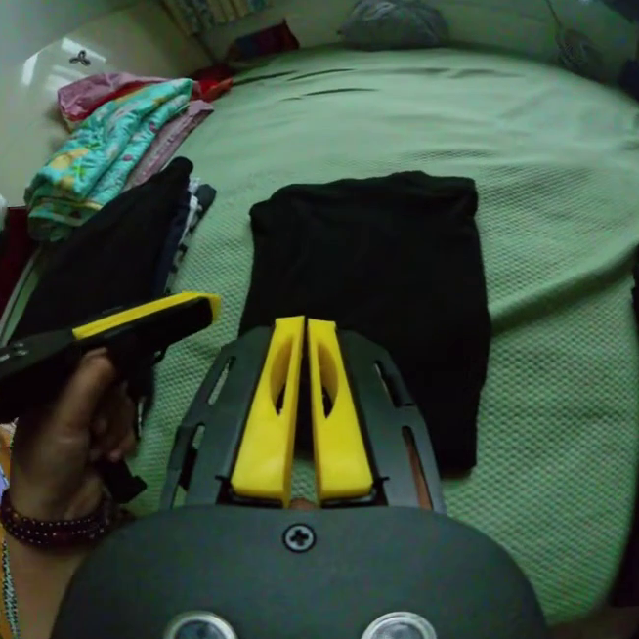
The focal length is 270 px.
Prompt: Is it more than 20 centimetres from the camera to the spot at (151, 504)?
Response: Yep.

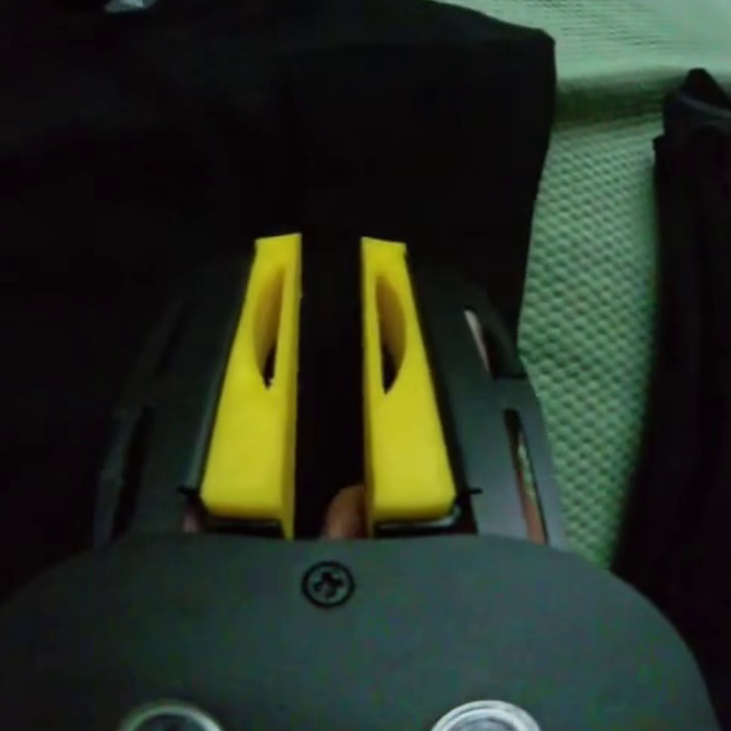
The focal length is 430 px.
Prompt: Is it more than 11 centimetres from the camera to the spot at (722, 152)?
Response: Yep.

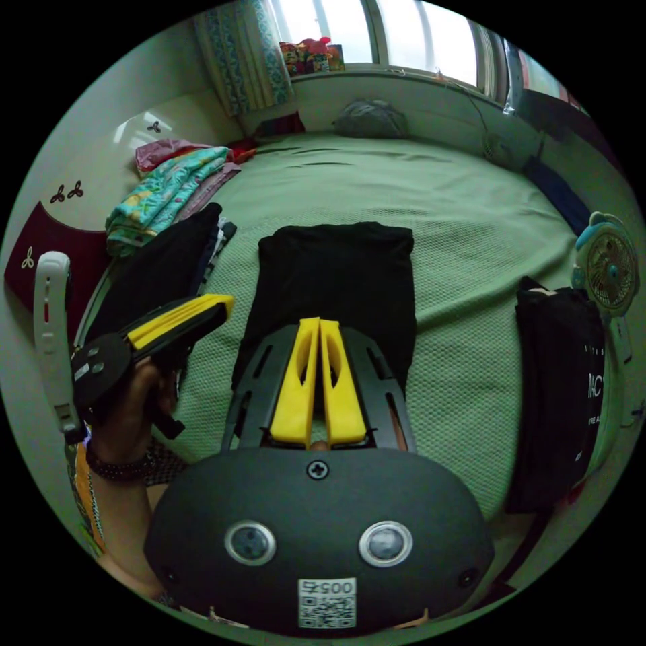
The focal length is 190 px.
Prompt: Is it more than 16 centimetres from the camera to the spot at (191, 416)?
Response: Yep.

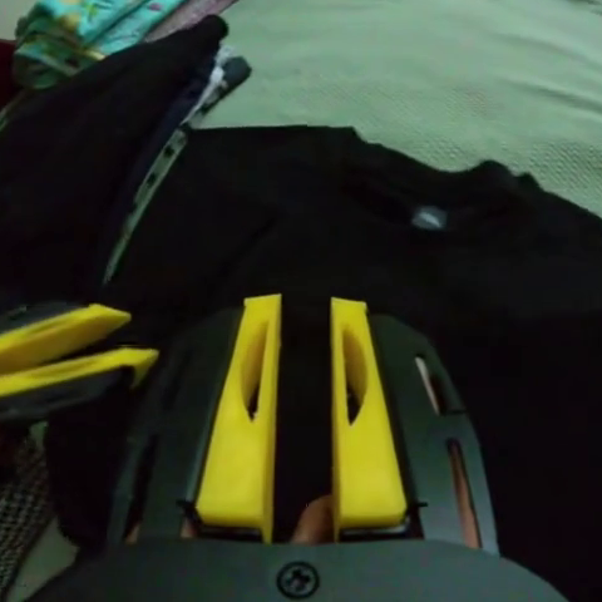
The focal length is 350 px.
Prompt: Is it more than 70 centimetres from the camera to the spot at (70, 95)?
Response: Nope.

